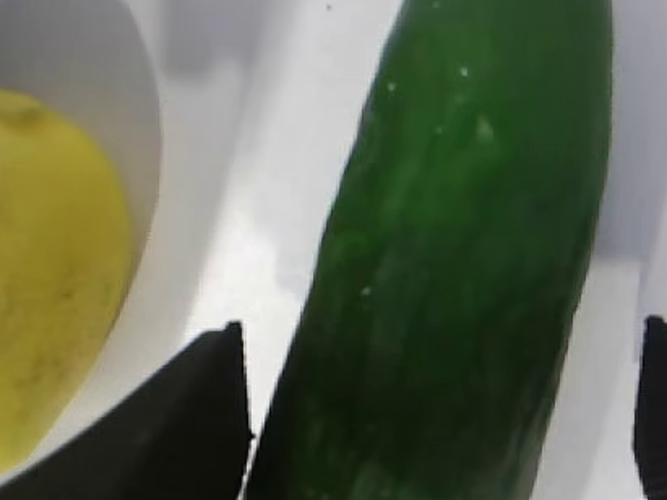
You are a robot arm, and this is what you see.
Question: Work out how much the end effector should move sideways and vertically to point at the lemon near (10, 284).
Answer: left: 6.3 cm, then up: 1.4 cm

